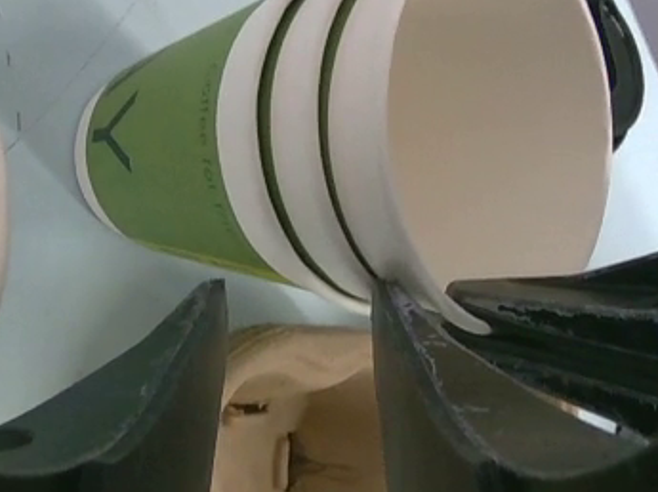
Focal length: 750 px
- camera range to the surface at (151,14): 25cm.
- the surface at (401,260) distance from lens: 14cm.
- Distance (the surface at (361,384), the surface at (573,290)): 13cm.
